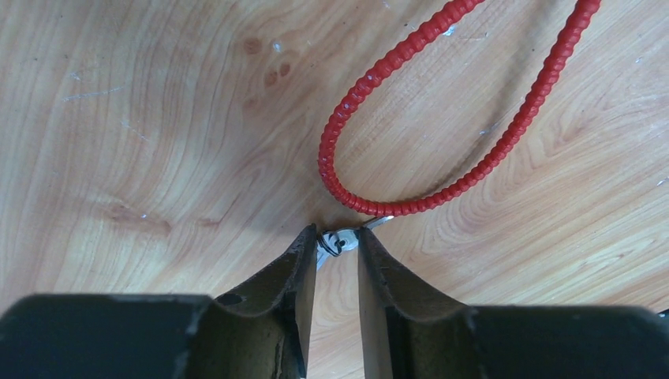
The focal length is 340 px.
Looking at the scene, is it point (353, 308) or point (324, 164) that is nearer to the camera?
point (324, 164)

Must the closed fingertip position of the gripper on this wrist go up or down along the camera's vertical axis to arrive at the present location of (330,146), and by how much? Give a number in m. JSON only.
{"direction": "up", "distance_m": 0.033}

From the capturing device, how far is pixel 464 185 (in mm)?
130

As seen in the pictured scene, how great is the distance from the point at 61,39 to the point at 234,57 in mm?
49

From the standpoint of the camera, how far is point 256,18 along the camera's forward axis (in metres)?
0.096

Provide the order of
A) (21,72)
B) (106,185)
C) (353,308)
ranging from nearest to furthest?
(21,72) → (106,185) → (353,308)

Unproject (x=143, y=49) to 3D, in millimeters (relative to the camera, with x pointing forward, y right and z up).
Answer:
(100, -59, 43)

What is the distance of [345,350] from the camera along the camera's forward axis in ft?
0.745

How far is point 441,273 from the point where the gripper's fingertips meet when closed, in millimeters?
65

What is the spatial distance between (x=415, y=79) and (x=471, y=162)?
0.140 ft

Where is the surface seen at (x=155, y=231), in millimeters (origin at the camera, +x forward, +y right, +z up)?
(148, -81, -17)

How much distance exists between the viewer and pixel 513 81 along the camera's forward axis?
0.112 metres

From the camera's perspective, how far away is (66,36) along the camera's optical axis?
97 millimetres

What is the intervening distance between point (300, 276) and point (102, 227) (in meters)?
0.105

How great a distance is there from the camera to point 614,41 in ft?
0.343

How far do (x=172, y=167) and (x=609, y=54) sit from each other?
154 mm

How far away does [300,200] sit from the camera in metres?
0.140

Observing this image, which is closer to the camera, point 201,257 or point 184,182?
point 184,182

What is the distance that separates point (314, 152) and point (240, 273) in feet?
0.264

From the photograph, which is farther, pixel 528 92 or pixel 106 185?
pixel 106 185

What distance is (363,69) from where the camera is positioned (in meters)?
0.107

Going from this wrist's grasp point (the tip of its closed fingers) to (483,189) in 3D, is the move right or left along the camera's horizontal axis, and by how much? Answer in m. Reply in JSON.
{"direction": "right", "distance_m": 0.061}

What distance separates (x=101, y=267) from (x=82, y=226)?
0.028 meters

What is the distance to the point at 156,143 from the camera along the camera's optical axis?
121 mm

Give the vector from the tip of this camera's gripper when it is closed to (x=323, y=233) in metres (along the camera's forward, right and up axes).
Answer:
(0.002, -0.006, -0.001)

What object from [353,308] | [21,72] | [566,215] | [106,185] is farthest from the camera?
[353,308]

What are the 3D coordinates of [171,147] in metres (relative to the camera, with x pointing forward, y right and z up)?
(0.122, -0.061, 0.016)
